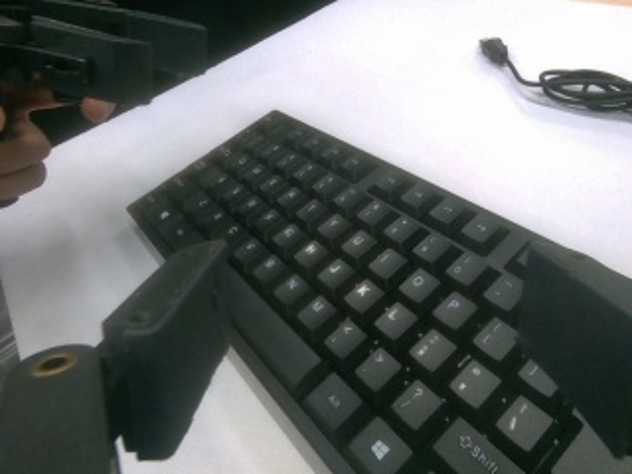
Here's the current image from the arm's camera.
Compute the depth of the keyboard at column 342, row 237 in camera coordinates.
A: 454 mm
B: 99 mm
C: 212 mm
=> C
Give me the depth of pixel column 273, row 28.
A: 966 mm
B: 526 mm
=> B
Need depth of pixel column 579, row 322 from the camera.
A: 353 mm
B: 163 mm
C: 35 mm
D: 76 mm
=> D
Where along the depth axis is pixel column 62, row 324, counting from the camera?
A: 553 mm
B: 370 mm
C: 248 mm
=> C
